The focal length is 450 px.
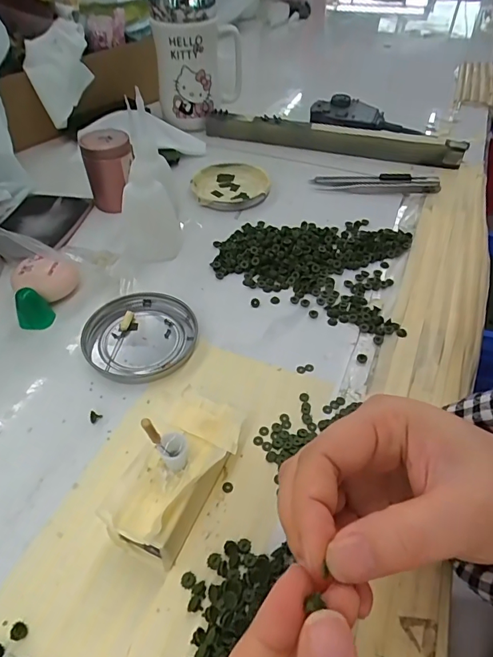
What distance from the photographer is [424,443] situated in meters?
0.18

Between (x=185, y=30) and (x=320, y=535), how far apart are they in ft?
1.69

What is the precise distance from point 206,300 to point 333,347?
0.349ft

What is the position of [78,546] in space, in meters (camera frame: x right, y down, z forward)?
(-0.086, 0.111, 0.227)

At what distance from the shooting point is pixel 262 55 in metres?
1.00

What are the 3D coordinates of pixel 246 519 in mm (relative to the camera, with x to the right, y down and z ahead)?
(0, 101, 237)

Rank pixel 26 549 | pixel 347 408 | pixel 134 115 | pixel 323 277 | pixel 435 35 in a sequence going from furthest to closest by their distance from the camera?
pixel 435 35
pixel 134 115
pixel 323 277
pixel 347 408
pixel 26 549

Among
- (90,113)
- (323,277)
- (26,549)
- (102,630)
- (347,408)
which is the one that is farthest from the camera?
(90,113)

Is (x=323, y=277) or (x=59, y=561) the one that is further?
(x=323, y=277)

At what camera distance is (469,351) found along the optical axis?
325 millimetres

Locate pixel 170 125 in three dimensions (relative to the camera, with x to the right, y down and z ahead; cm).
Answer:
(-9.2, -24.6, 54.0)

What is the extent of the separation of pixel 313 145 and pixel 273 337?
1.005ft

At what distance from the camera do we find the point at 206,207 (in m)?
0.44

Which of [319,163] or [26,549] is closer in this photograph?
[26,549]

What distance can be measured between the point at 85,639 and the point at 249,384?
0.16m

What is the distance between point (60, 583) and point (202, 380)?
135 mm

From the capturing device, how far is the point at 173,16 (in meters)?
0.48

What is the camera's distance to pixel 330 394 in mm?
291

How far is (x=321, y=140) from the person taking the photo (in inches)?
20.41

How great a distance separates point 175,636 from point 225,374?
150mm

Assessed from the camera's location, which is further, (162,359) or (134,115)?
(134,115)

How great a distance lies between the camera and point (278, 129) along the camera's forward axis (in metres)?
0.52

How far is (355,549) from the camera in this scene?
0.493 ft
